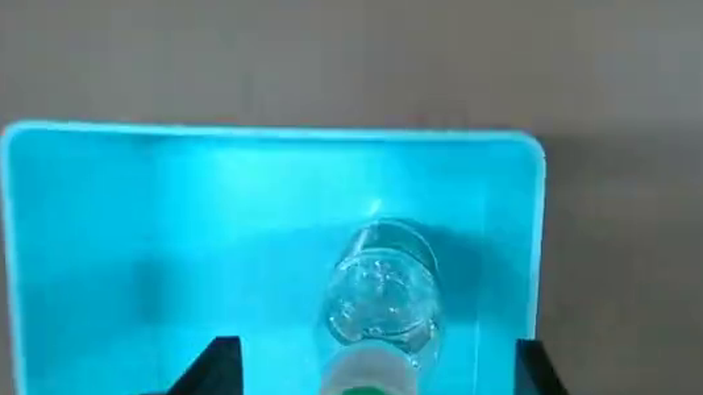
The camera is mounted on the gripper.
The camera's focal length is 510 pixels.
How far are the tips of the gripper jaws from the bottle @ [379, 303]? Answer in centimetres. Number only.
5.0
